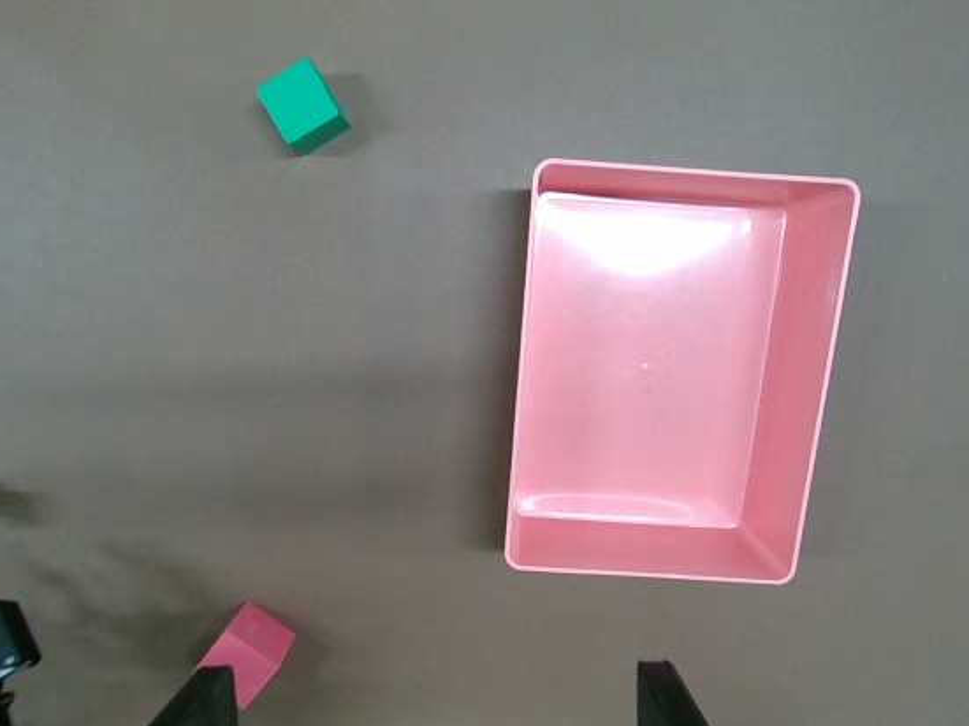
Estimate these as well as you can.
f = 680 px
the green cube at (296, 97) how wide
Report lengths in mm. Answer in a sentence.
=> Measured across, the green cube at (296, 97) comes to 50 millimetres.
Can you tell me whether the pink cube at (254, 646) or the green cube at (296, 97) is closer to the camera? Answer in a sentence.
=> Checking the pink cube at (254, 646) against the green cube at (296, 97), the one with less depth is the green cube.
